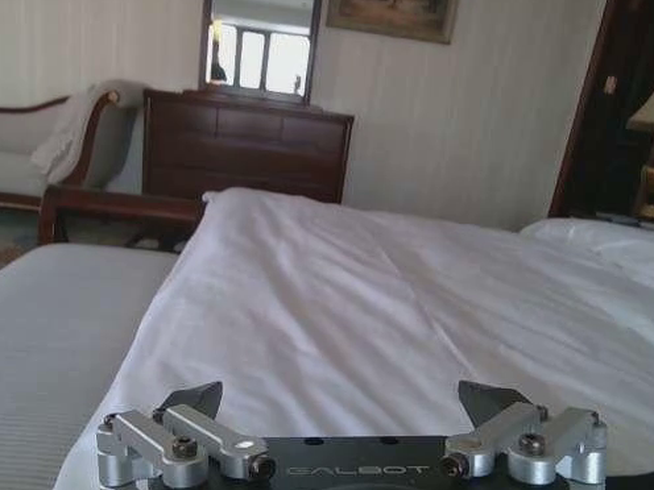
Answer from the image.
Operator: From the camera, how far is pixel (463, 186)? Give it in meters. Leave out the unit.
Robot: 3.669
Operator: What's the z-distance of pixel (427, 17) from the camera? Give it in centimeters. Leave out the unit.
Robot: 335.7
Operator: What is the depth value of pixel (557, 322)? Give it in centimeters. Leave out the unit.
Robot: 84.0
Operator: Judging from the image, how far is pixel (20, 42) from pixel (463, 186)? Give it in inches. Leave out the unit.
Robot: 117.2
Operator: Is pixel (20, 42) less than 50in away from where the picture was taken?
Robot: no
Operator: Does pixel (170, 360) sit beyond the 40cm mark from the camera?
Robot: yes
